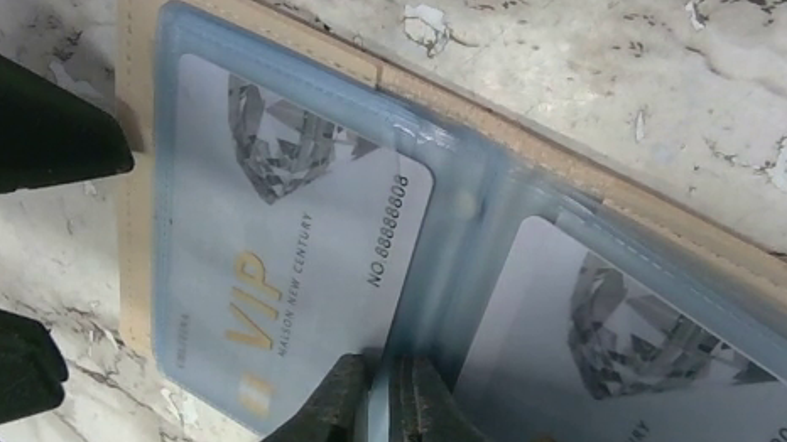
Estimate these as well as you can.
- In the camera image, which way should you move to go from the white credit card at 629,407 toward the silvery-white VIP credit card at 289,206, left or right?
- left
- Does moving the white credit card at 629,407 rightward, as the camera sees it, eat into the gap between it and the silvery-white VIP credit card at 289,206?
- no
